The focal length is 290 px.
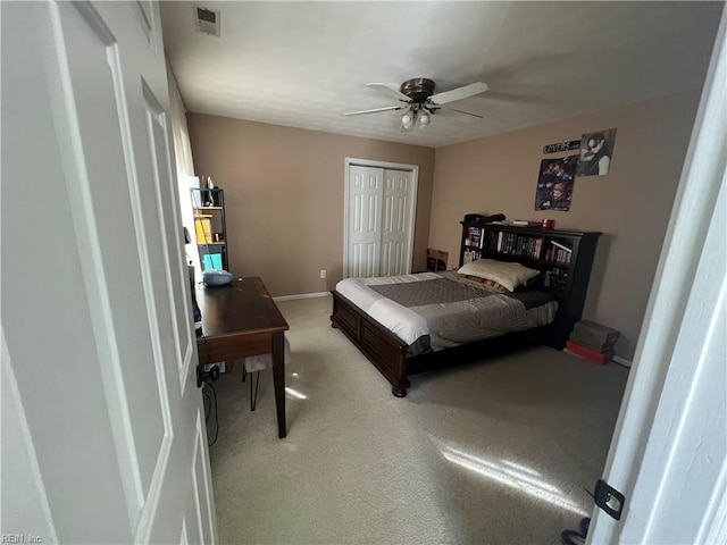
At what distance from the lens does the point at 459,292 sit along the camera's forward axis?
9.92 feet

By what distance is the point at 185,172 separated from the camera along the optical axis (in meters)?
2.62

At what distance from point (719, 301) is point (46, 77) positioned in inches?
31.6

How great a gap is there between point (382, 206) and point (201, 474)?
4311 mm

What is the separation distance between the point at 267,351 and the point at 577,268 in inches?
118

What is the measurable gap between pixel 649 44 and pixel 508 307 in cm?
197

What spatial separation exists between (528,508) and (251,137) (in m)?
4.29

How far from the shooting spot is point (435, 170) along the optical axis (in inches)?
196

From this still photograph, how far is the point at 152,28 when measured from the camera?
688mm

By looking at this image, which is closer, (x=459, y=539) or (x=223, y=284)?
(x=459, y=539)

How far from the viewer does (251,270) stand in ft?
13.4

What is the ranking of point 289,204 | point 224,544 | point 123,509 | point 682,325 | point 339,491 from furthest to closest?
point 289,204 > point 339,491 > point 224,544 > point 682,325 > point 123,509

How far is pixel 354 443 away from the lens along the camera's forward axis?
1804mm

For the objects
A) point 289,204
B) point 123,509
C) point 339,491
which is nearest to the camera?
point 123,509

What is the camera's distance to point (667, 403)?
17.8 inches

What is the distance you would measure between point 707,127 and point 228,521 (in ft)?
6.51

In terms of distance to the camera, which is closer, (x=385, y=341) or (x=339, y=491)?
(x=339, y=491)

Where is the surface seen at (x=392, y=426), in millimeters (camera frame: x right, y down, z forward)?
(194, 1030, 1958)

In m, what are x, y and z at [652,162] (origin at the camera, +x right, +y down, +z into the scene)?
(2.53, -0.96, 2.56)

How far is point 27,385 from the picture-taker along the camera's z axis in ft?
0.70

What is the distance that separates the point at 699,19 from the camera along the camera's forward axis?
4.90 ft

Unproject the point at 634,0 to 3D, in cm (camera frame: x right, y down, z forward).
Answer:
(130, -131, 141)

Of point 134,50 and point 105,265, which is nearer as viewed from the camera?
point 105,265
